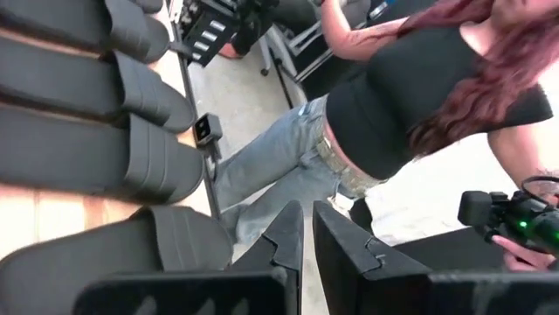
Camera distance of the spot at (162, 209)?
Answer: approximately 35.5 cm
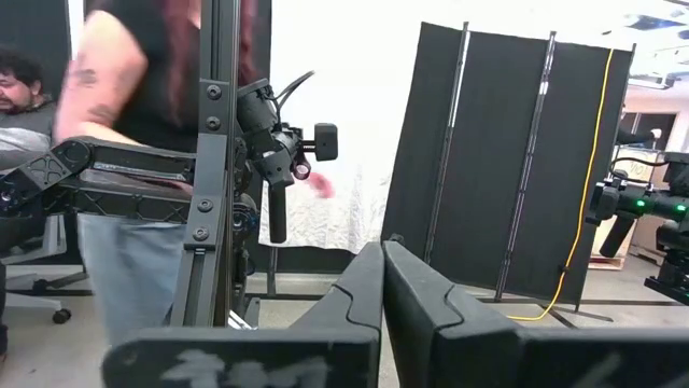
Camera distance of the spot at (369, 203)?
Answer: approximately 227.2 cm
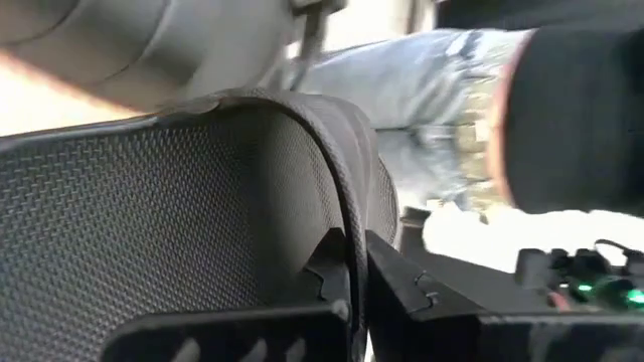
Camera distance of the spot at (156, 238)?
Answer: approximately 12.5 cm
